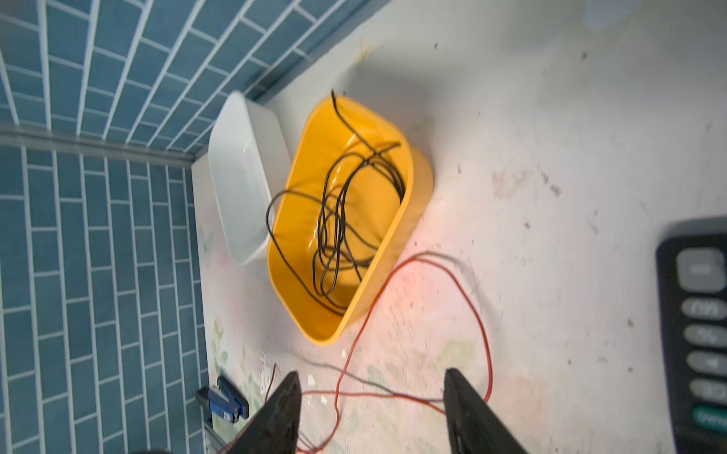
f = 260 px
<question>how far do the fingers have to go forward to get to the yellow tub at (x=382, y=210)
Measure in inches. Digits only.</question>
<answer>8.9</answer>
<question>Please check if the fingers are aligned to the yellow tub at (x=382, y=210) within 1.8 inches. Reply YES or NO.</question>
<answer>YES</answer>
